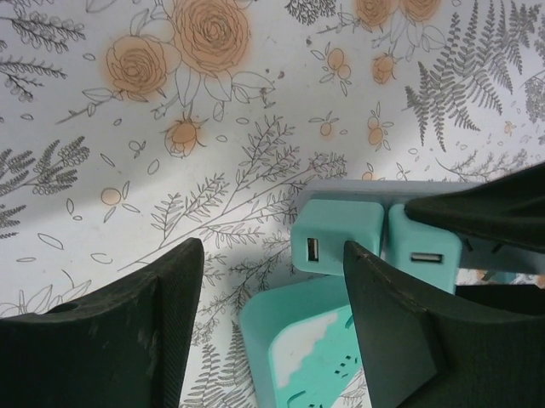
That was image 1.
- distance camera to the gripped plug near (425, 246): 13.4 cm
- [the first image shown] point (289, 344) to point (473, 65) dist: 25.0 cm
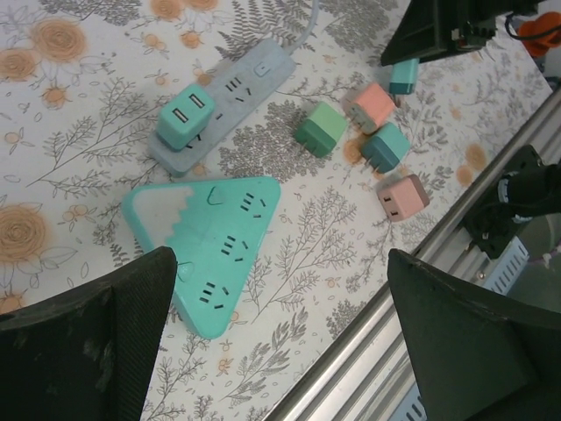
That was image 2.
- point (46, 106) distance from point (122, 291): 26.5 cm
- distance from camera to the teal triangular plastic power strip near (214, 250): 28.3 cm
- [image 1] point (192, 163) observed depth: 18.2 cm
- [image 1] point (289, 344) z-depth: 18.4 cm
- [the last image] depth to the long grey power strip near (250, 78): 33.4 cm
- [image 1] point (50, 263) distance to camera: 16.5 cm
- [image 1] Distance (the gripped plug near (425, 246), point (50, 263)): 17.5 cm
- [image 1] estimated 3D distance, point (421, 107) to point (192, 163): 17.4 cm
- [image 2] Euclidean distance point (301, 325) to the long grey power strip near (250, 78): 24.7 cm
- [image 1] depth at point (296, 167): 21.3 cm
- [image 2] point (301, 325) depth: 33.8 cm
